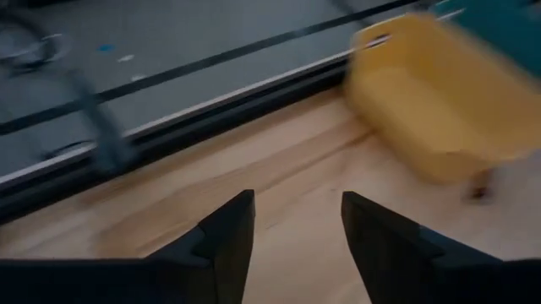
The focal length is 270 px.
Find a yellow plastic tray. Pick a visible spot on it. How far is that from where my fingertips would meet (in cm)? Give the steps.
Where the fingertips would meet: pixel (297, 202), depth ≈ 11.0 cm
Yellow plastic tray: pixel (450, 104), depth ≈ 27.7 cm
Ahead = object depth - fingertip depth = 27.7 - 11.0 = 16.7 cm
Right of the fingertips ≈ 17.1 cm
Down from the fingertips ≈ -7.1 cm
Distance = sqrt(ahead^2 + right^2 + down^2) = sqrt(16.7^2 + 17.1^2 + (-7.1)^2) = 24.9 cm
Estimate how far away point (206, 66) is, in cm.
134.2
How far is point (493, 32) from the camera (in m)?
0.314
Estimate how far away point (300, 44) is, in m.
1.500
